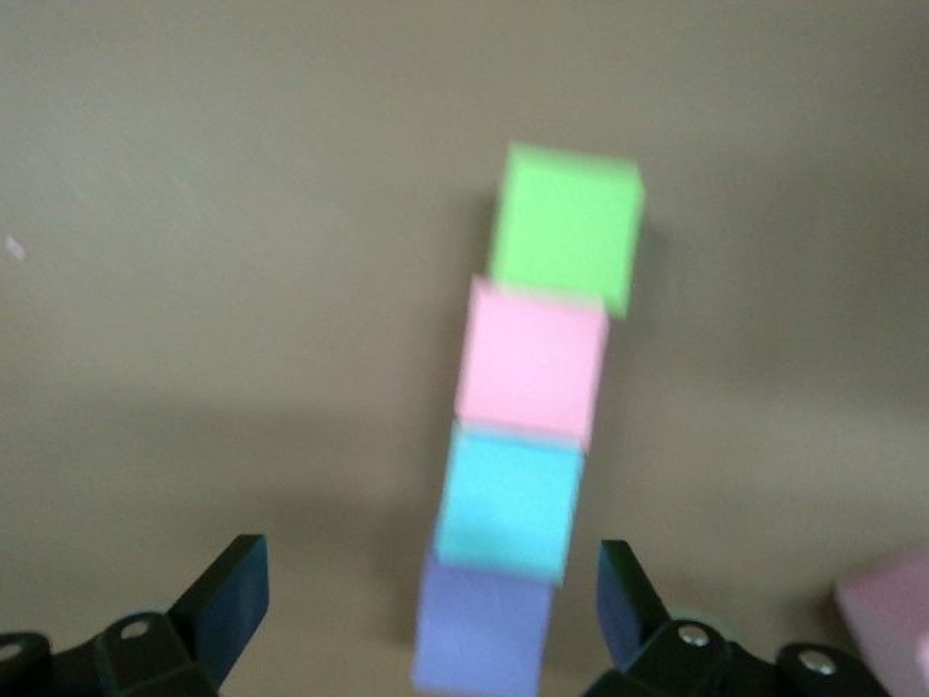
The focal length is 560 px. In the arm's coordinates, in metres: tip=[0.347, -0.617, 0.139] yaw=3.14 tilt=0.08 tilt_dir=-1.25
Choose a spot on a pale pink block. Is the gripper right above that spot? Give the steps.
Pale pink block: at (533, 344)
Going straight down, the gripper lands at: (451, 488)
Offset right in the image ~ 0.038 m
Offset up in the image ~ 0.064 m
Image right, in the arm's axes = (cos(yaw), sin(yaw)) = (cos(3.14), sin(3.14)) = (-1.000, 0.002)
Image up, in the arm's axes = (-sin(yaw), cos(yaw)) = (-0.002, -1.000)
Move = offset right * image right + offset up * image up = 0.038 * (-1.000, 0.002) + 0.064 * (-0.002, -1.000) = (-0.038, -0.064) m
Target = tip + move = (0.347, -0.617) + (-0.038, -0.064) = (0.309, -0.681) m
Length of the move = sqrt((-0.038)**2 + (-0.064)**2) = 0.074 m
Lined up (within 0.02 m)? 0.074 >= 0.02, so no
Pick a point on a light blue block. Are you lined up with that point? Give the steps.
Light blue block: at (511, 487)
Going straight down, the gripper lands at: (451, 488)
Offset right in the image ~ 0.027 m
Offset up in the image ~ 0.000 m
Image right, in the arm's axes = (cos(yaw), sin(yaw)) = (cos(3.14), sin(3.14)) = (-1.000, 0.002)
Image up, in the arm's axes = (-sin(yaw), cos(yaw)) = (-0.002, -1.000)
Move = offset right * image right + offset up * image up = 0.027 * (-1.000, 0.002) + 0.000 * (-0.002, -1.000) = (-0.027, 0.000) m
Target = tip + move = (0.347, -0.617) + (-0.027, 0.000) = (0.320, -0.617) m
Length of the move = sqrt((-0.027)**2 + 0.000**2) = 0.027 m
Lined up (within 0.02 m)? 0.027 >= 0.02, so no
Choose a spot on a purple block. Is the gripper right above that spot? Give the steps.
Purple block: at (482, 630)
Going straight down, the gripper lands at: (451, 488)
Offset right in the image ~ 0.013 m
Offset up in the image ~ -0.068 m
Image right, in the arm's axes = (cos(yaw), sin(yaw)) = (cos(3.14), sin(3.14)) = (-1.000, 0.002)
Image up, in the arm's axes = (-sin(yaw), cos(yaw)) = (-0.002, -1.000)
Move = offset right * image right + offset up * image up = 0.013 * (-1.000, 0.002) + (-0.068) * (-0.002, -1.000) = (-0.013, 0.068) m
Target = tip + move = (0.347, -0.617) + (-0.013, 0.068) = (0.334, -0.549) m
Length of the move = sqrt((-0.013)**2 + 0.068**2) = 0.069 m
Lined up (within 0.02 m)? 0.069 >= 0.02, so no
